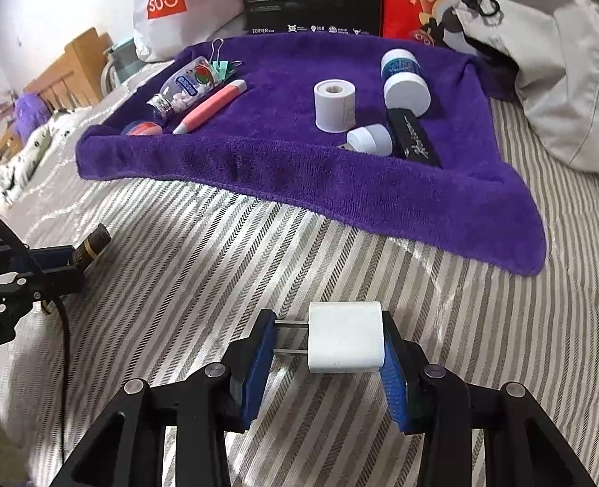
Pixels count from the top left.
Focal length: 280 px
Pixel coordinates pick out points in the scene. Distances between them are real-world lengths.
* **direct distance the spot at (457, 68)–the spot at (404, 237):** 0.20m
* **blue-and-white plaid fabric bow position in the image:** blue-and-white plaid fabric bow not found
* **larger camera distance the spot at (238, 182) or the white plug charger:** the spot at (238, 182)
